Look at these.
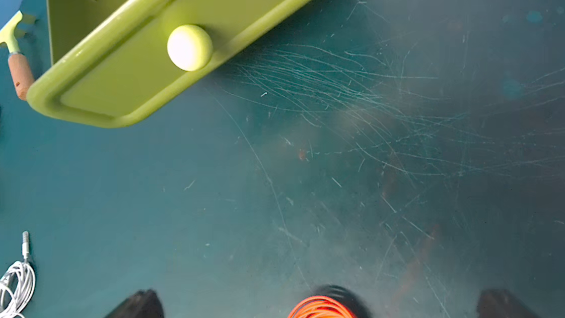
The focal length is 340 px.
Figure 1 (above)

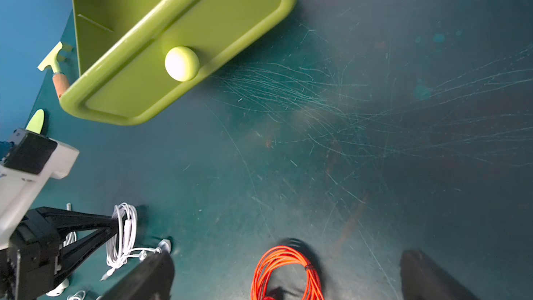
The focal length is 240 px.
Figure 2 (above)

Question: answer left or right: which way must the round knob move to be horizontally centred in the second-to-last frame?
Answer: right

